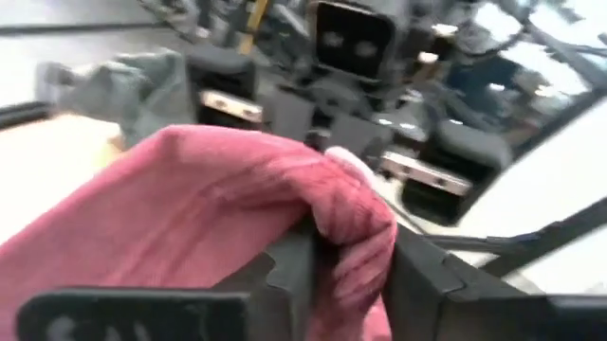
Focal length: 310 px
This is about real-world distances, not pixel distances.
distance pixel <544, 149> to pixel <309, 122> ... 3498 mm
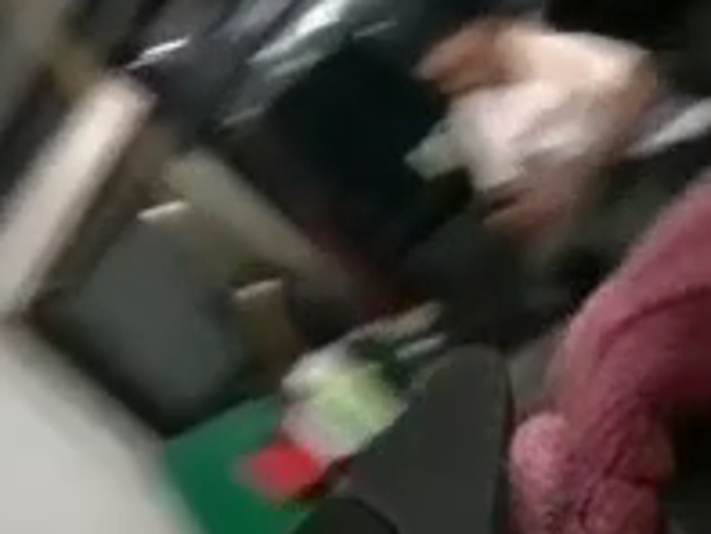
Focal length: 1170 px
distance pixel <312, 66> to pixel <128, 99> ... 725 mm
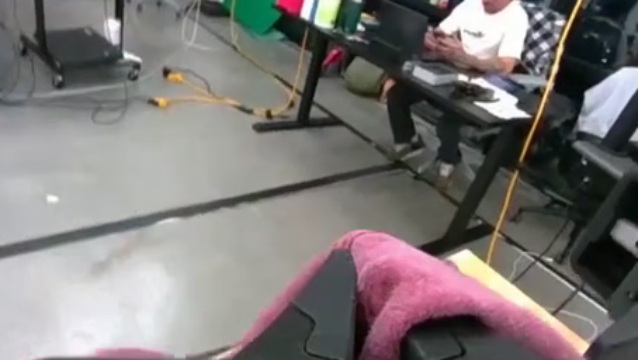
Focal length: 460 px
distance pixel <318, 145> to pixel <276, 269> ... 1405 mm
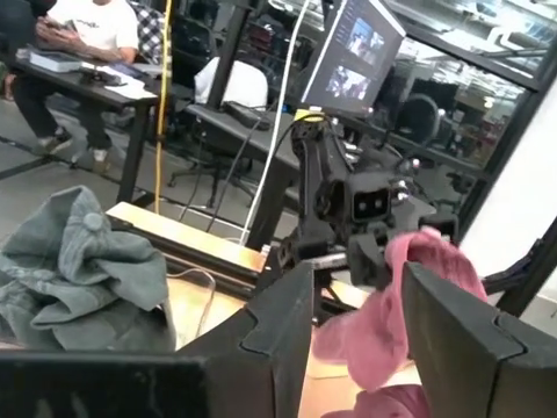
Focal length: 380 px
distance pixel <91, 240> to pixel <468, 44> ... 3624 mm
